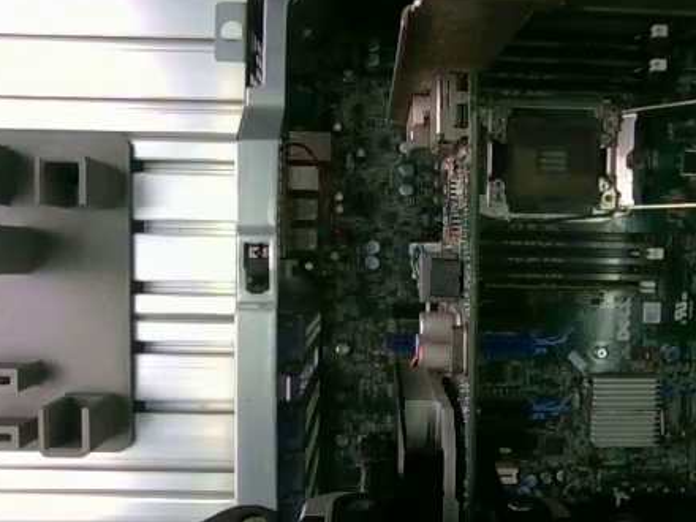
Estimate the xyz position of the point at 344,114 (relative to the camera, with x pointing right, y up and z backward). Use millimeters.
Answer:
(-2, 91, -391)

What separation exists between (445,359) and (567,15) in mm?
316

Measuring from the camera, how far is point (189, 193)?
1.366ft

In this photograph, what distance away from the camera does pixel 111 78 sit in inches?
16.47

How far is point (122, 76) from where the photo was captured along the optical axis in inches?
16.46

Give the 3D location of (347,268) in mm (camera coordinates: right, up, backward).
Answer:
(0, -5, -392)

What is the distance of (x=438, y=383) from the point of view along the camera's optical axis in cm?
14.1

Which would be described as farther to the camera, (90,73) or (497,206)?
(90,73)

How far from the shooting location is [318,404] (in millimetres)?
373

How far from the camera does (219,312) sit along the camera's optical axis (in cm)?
41.6

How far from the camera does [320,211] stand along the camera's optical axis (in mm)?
386

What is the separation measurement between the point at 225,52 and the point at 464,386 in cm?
18.6

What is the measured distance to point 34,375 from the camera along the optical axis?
41.1cm

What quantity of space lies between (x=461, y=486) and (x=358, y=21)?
0.331 m

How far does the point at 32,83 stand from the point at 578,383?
1.325ft

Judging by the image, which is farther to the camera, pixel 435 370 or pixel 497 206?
pixel 497 206

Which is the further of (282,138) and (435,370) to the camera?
(282,138)
